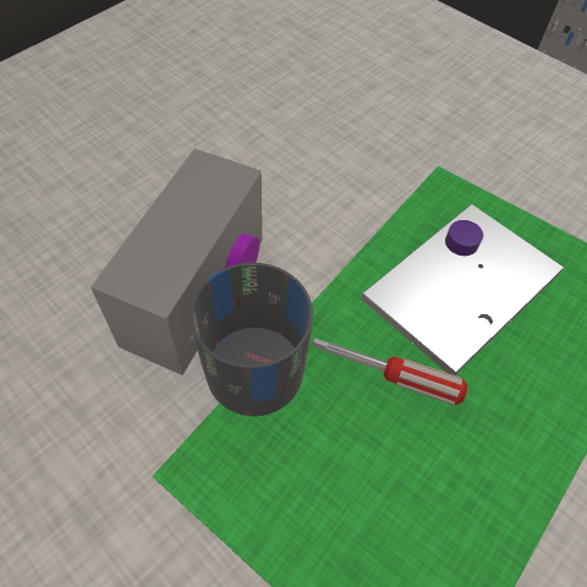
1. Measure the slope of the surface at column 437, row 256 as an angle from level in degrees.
0 deg
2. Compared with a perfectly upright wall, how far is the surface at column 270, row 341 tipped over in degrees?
90 deg
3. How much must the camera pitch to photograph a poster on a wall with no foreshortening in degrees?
57 deg
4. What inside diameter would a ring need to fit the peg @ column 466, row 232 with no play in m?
0.025 metres
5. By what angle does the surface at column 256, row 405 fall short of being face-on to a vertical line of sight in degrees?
88 deg
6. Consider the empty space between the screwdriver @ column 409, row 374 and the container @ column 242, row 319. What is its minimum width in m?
0.008 metres
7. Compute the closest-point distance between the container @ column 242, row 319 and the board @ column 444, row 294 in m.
0.064 metres
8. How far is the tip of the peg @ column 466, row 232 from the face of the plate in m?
0.012 metres
